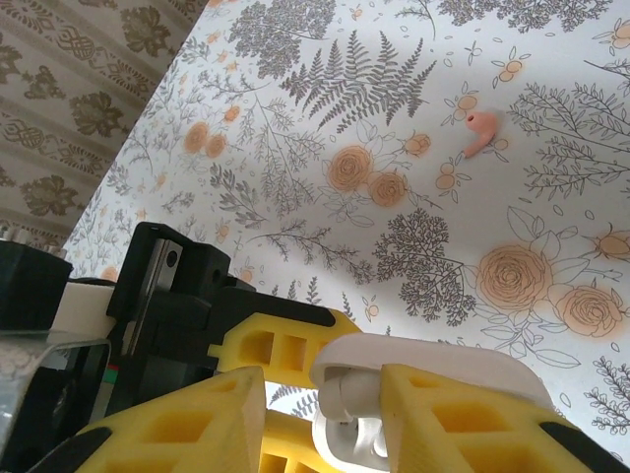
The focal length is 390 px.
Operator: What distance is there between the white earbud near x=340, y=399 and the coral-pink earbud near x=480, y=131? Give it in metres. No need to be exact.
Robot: Around 0.22 m, point to point.
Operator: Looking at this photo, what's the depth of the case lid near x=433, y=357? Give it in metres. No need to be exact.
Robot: Estimated at 0.09 m.
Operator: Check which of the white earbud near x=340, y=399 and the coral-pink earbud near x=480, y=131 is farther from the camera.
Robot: The coral-pink earbud is more distant.
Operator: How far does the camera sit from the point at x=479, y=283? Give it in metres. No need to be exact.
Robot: Roughly 0.24 m.
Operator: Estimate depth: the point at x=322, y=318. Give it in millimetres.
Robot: About 122 mm from the camera.
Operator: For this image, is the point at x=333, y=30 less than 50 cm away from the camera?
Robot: yep
